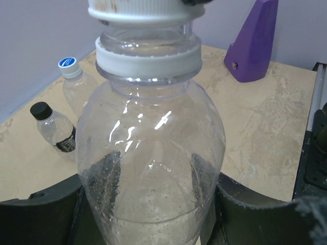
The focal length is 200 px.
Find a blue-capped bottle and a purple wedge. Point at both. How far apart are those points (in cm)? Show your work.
Blue-capped bottle: pixel (76, 84), depth: about 33.3 cm
Purple wedge: pixel (253, 41), depth: about 47.4 cm
Difference across the image: about 38.2 cm
Depth difference = 47.4 - 33.3 = 14.1 cm
Straight-line distance = sqrt(difference across the image^2 + depth difference^2) = sqrt(38.2^2 + 14.1^2) = 40.7 cm
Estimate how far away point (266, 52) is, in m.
0.498
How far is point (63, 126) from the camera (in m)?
0.371
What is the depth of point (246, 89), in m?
0.539
